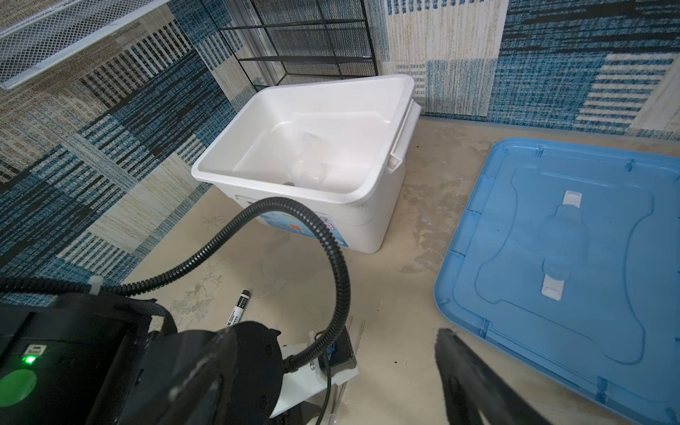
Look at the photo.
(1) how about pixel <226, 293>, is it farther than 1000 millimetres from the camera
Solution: no
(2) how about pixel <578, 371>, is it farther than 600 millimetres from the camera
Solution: no
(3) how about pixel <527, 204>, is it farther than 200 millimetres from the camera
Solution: yes
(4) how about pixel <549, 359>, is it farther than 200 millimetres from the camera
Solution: yes
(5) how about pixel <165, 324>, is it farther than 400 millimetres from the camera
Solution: no
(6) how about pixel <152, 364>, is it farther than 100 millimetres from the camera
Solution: yes
